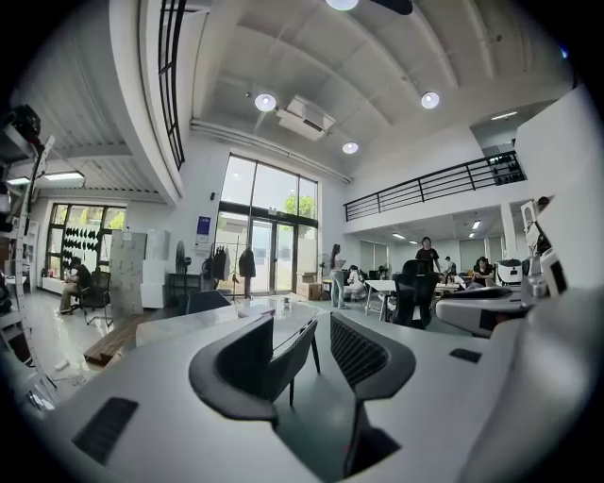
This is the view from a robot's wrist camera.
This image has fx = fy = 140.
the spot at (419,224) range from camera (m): 3.93
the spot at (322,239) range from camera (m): 5.32
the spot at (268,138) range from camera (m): 4.10
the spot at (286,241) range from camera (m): 4.95
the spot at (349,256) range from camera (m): 6.02
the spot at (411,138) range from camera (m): 3.55
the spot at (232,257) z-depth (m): 3.77
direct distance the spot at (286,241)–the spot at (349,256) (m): 2.90
